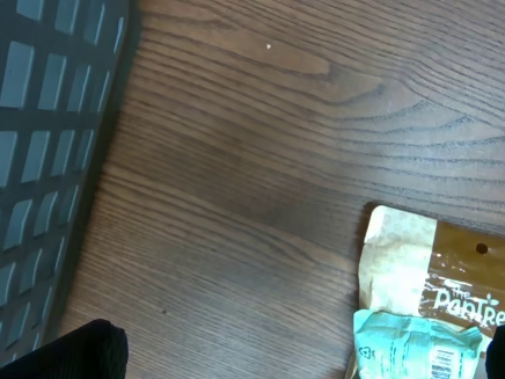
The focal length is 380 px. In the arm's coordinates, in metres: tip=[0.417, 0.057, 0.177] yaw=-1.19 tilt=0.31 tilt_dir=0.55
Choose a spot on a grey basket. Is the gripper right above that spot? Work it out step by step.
Grey basket: pixel (28, 67)
Going straight down, the gripper lands at: (313, 218)
Offset right in the picture ≈ -0.115 m
Offset up in the picture ≈ 0.081 m
Picture right, in the arm's axes = (cos(yaw), sin(yaw)) = (cos(-1.19), sin(-1.19)) = (0.372, -0.928)
Picture up, in the arm's axes = (-sin(yaw), cos(yaw)) = (0.928, 0.372)
Move = offset right · picture right + offset up · picture up = -0.115 · (0.372, -0.928) + 0.081 · (0.928, 0.372) = (0.032, 0.137) m
New position = tip + move = (0.417, 0.057) + (0.032, 0.137) = (0.449, 0.194) m
Length of the move = √(0.032² + 0.137²) = 0.141 m
Lined up (within 0.02 m)? 0.141 ≥ 0.02, so no
